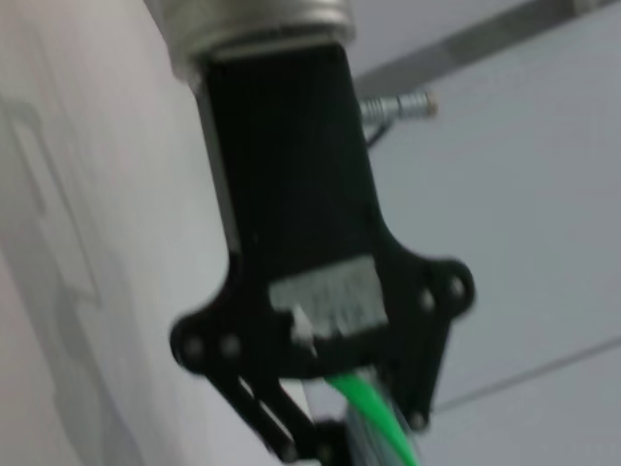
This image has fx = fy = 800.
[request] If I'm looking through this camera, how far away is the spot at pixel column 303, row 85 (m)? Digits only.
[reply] 0.220
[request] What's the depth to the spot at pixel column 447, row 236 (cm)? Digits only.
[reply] 89.4
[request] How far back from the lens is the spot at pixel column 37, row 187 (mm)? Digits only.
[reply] 262
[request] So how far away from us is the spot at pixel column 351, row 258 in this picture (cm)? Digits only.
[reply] 21.8
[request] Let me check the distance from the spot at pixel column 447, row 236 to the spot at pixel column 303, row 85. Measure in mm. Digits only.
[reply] 693
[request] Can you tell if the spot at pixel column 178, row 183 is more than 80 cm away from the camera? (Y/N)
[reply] N.
